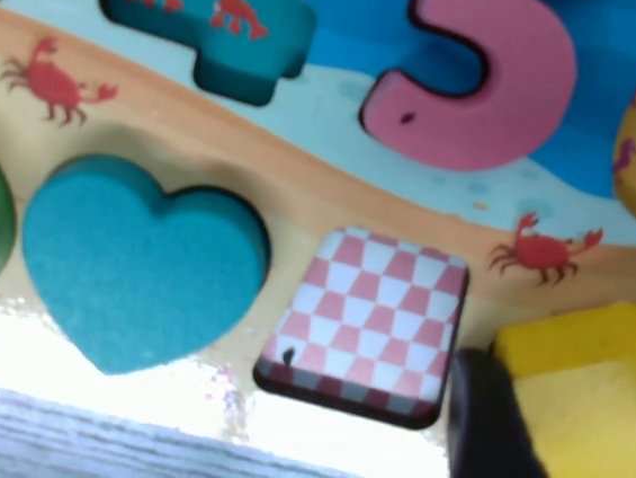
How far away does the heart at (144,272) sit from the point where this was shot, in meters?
0.101 meters.
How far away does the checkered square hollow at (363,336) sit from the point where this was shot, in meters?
0.115 meters.
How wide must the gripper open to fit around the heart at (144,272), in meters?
It measures about 0.033 meters.
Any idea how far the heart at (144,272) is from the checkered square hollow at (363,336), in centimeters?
I'd say 3.8 centimeters.
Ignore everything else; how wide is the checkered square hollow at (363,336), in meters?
That'd be about 0.027 meters.
